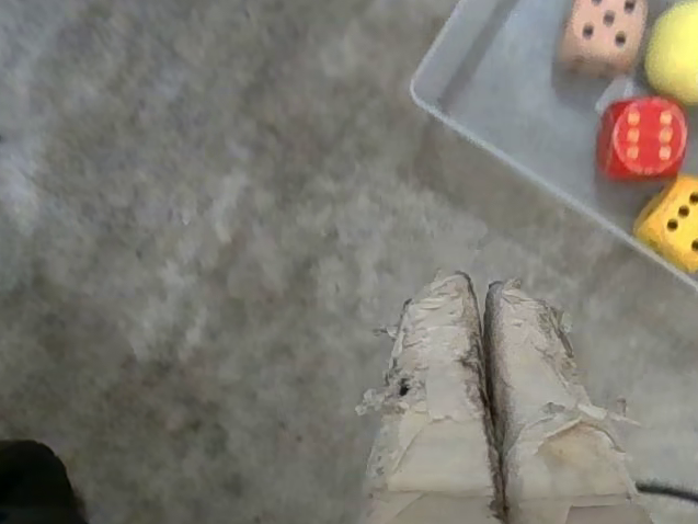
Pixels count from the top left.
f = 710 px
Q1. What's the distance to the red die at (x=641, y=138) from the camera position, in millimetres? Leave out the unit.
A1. 449

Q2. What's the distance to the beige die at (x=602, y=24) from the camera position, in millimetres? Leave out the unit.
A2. 442

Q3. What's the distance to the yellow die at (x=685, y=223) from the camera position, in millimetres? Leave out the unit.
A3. 452

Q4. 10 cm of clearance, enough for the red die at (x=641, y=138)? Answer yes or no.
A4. Yes.

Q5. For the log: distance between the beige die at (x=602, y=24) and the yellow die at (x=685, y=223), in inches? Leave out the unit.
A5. 5.4

